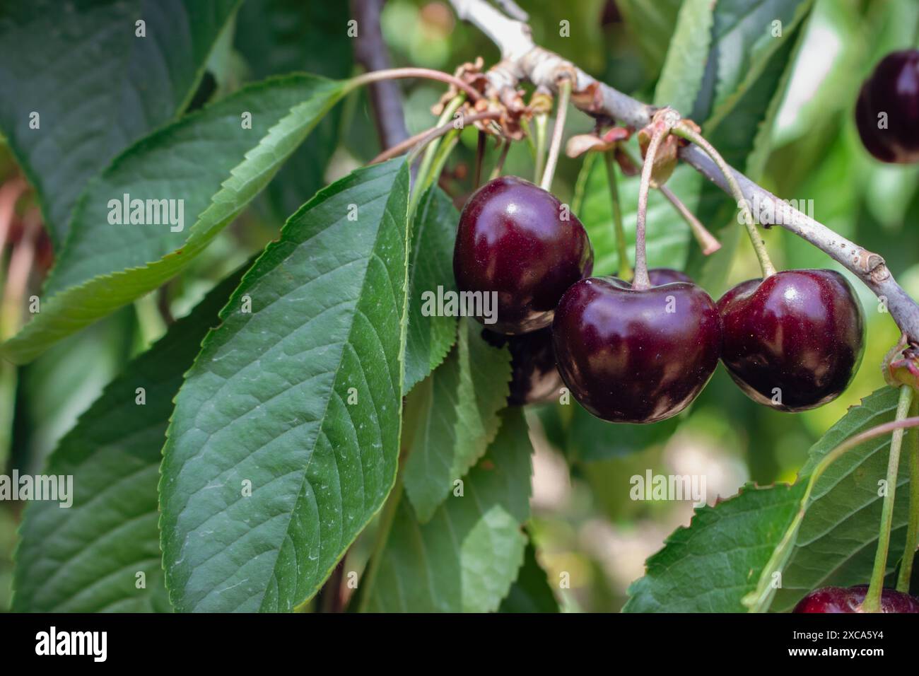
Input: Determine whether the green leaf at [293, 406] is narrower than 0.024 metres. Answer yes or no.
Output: No
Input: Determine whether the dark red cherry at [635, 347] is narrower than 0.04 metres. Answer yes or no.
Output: Yes
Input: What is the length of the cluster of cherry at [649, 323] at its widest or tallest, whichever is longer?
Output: 0.065 metres
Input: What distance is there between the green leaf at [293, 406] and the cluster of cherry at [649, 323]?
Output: 0.058 metres
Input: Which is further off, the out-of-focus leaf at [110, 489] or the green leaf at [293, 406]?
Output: The out-of-focus leaf
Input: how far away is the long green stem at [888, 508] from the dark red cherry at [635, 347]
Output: 0.046 metres
